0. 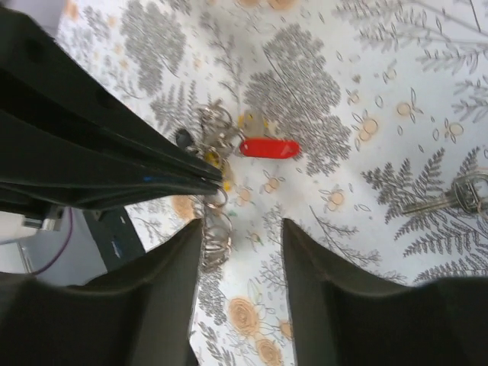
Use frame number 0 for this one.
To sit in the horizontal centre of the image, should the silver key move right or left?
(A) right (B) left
(B)
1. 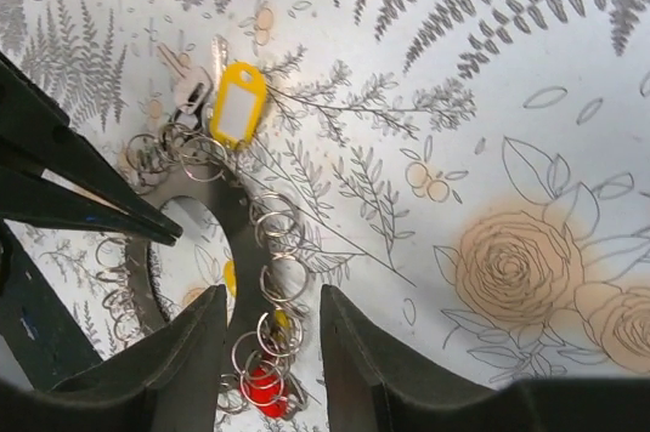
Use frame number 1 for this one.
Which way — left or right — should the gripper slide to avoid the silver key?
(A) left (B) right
(B)
